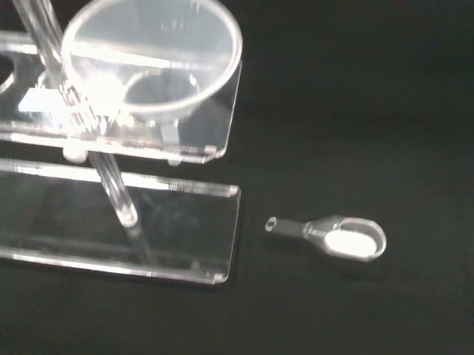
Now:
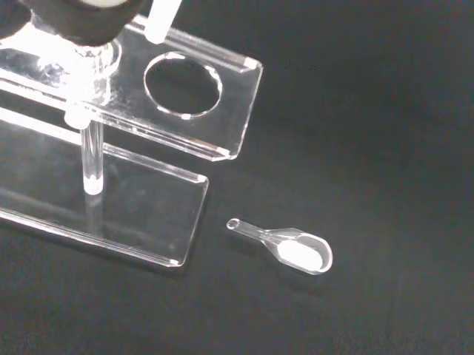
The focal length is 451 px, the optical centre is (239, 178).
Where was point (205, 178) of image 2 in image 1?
[237, 188]
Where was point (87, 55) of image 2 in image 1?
[66, 89]
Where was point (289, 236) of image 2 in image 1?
[333, 225]
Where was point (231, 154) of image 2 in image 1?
[218, 150]
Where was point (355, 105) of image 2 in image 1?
[380, 77]
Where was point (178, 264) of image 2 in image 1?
[223, 277]
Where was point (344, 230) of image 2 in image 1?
[393, 208]
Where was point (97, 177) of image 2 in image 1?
[128, 208]
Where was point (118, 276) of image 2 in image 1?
[167, 300]
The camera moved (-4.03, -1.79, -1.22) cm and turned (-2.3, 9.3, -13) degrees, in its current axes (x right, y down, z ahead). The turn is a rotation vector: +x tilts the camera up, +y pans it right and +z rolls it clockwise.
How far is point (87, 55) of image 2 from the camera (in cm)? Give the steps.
Same point in image 1: (66, 89)
Lens distortion: small
Without the rotation = (66, 89) rotated by (2.3, -9.3, 13) degrees = (4, 14)
Disparity in x = 4 - 87 = -83 px
Pixels from centre = 4 - 239 = -235 px
Depth = (focal length × move right - pixels from centre × move ahead) / disparity = (451 × (-4.03) - (-235) × (-1.22)) / (-83) = (-1817.53 - 286.7) / (-83) = -2104.23 / (-83) = 25.4 cm
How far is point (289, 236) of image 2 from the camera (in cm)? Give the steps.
Same point in image 1: (333, 225)
Lens distortion: small
Without the rotation = (333, 225) rotated by (2.3, -9.3, 13) degrees = (248, 217)
Disparity in x = 248 - 289 = -41 px
Pixels from centre = 248 - 239 = 9 px
Depth = (focal length × move right - pixels from centre × move ahead) / disparity = (451 × (-4.03) - 9 × (-1.22)) / (-41) = (-1817.53 - (-10.98)) / (-41) = -1806.55 / (-41) = 44.1 cm
